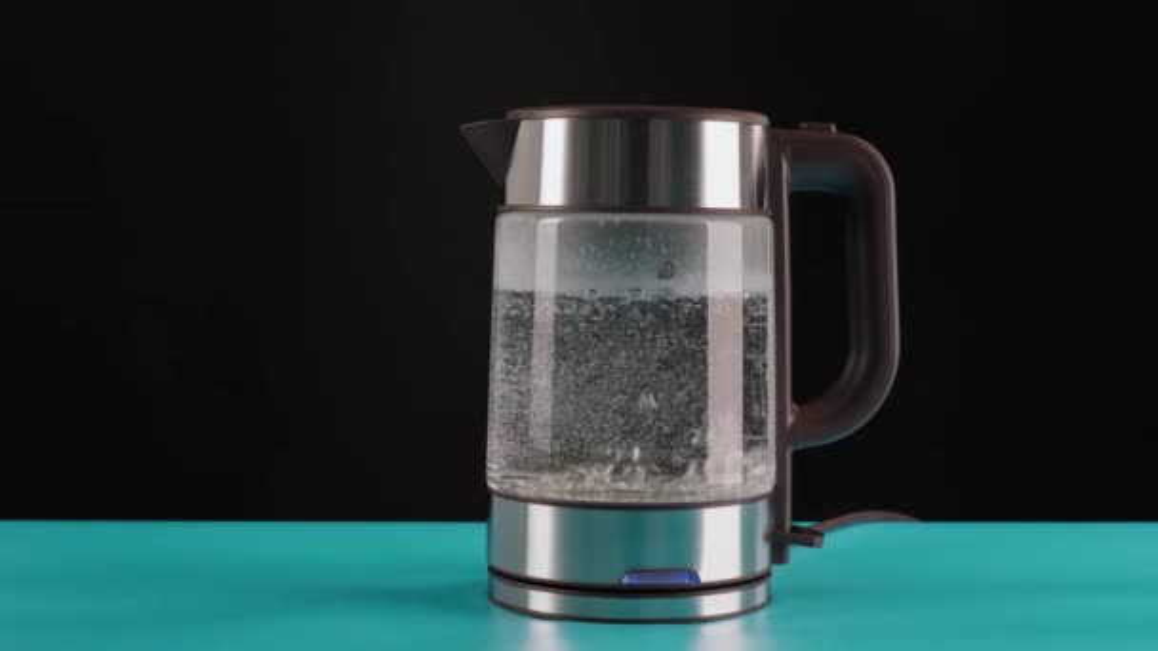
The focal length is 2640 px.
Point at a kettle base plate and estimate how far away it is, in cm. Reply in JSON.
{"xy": [629, 602], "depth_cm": 126.5}
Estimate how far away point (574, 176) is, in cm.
125.8
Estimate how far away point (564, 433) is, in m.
1.267
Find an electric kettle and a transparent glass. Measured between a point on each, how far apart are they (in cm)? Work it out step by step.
Electric kettle: at (663, 353), depth ≈ 126.1 cm
Transparent glass: at (633, 358), depth ≈ 125.9 cm
Gap across the image ≈ 1.5 cm
Depth gap = 126.1 − 125.9 = 0.2 cm
Straight-line distance = √(gap across the image² + depth gap²) = √(1.5² + 0.2²) = 1.5 cm
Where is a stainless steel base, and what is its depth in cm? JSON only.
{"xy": [629, 558], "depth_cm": 125.8}
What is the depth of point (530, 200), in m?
1.275
